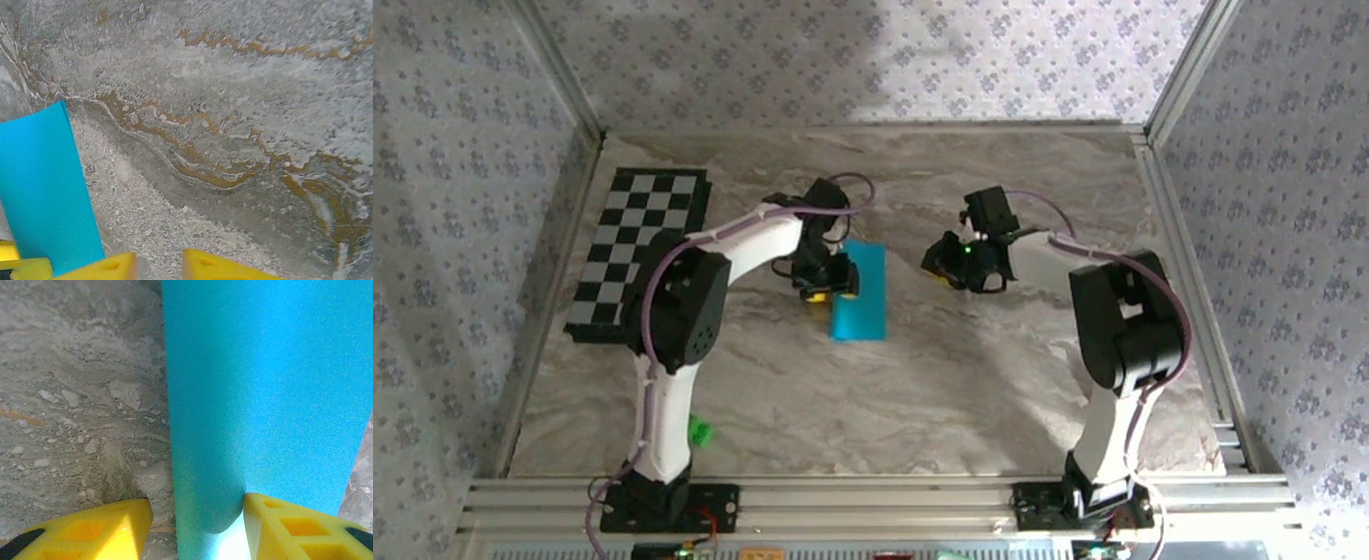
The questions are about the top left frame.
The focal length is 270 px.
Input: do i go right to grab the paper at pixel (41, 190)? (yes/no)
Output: no
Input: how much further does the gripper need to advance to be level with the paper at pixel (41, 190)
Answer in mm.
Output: The axial distance from the jaws to the paper at pixel (41, 190) is 96 millimeters.
